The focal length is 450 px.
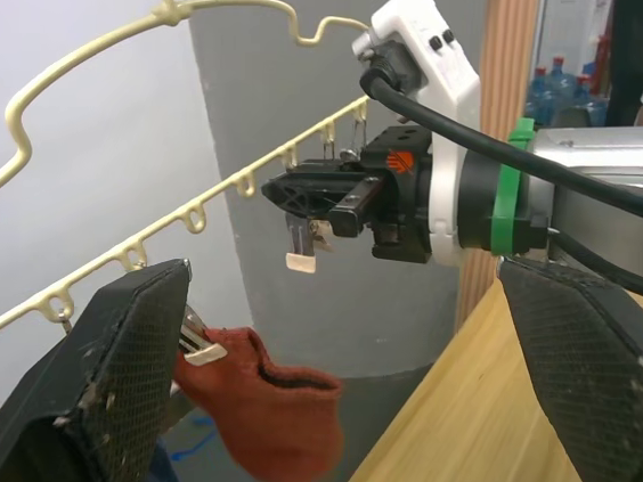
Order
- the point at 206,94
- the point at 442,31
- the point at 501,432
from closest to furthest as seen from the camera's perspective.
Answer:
the point at 442,31
the point at 501,432
the point at 206,94

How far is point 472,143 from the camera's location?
14.9cm

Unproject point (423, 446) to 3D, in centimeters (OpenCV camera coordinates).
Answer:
(7.9, 15.9, 34.8)

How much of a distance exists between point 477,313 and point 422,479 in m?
0.199

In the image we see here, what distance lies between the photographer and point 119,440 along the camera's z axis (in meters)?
0.065

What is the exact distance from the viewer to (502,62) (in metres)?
0.437

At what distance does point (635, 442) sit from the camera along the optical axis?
2.49 inches

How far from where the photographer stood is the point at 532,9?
1.315 ft

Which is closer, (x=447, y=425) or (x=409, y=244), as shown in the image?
(x=409, y=244)

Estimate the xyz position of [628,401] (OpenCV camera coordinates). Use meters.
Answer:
(0.044, 0.023, 0.064)

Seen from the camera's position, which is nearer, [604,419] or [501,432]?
[604,419]

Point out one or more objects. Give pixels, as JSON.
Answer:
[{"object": "red sock", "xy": [278, 417]}]

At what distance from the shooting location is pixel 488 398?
38.7 cm

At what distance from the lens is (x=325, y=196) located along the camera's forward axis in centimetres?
22.2

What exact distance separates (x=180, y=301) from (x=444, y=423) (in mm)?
327

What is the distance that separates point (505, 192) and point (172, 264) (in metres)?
0.148

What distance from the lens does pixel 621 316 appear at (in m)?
0.070
